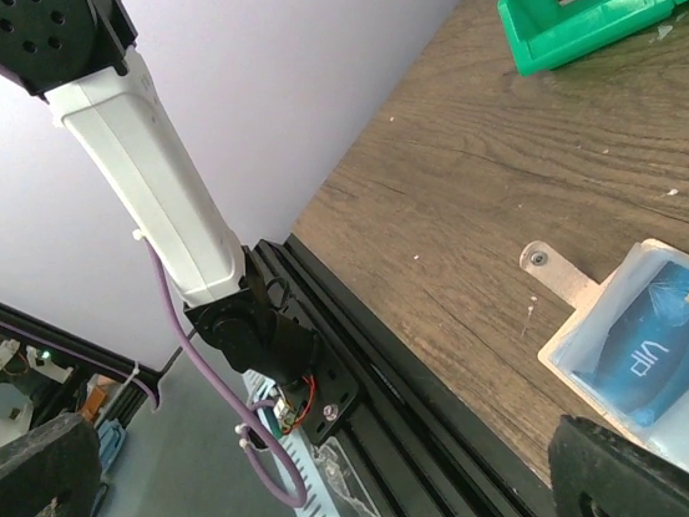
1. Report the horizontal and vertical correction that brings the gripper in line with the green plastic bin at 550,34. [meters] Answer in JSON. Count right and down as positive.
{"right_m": 0.195, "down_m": -0.080}
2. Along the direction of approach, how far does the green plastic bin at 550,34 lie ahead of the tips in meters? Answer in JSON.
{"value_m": 0.395}
